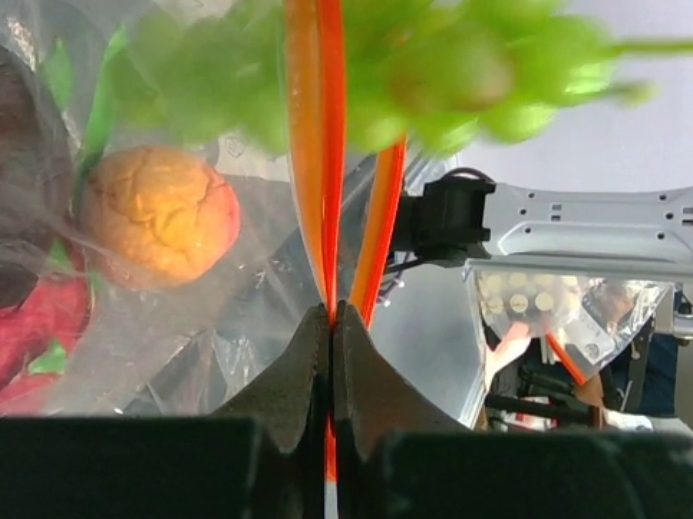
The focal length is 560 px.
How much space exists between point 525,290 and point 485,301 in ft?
0.267

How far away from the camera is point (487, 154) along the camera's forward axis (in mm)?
854

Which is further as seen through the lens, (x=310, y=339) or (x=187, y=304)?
(x=187, y=304)

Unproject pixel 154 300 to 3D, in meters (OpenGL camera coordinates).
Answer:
(-0.133, -0.028, -0.388)

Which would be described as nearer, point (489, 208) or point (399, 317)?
point (489, 208)

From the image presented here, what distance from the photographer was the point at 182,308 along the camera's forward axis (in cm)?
41.4

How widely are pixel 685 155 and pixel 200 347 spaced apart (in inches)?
25.93

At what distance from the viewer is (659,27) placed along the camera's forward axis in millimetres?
657

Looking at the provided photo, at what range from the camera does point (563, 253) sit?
0.531 meters

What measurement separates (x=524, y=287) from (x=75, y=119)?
31.31 inches

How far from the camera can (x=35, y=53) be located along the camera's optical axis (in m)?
0.306

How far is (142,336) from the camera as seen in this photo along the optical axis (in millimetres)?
383

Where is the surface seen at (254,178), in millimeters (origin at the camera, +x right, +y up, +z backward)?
(-78, 69, -475)

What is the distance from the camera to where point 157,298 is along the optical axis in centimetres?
39.1

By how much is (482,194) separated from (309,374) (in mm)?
481

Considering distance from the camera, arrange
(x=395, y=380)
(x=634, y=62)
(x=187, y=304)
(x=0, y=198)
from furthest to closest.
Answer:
1. (x=634, y=62)
2. (x=187, y=304)
3. (x=0, y=198)
4. (x=395, y=380)

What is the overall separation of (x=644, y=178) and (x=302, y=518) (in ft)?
2.737

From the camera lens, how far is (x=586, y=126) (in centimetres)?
76.4

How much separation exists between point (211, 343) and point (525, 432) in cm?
42.8

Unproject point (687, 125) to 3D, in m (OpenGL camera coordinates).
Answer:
(0.431, 0.169, -0.705)

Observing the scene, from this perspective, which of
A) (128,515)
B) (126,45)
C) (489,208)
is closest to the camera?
(128,515)

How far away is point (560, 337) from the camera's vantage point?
3.152 feet

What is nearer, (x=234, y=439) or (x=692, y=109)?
(x=234, y=439)
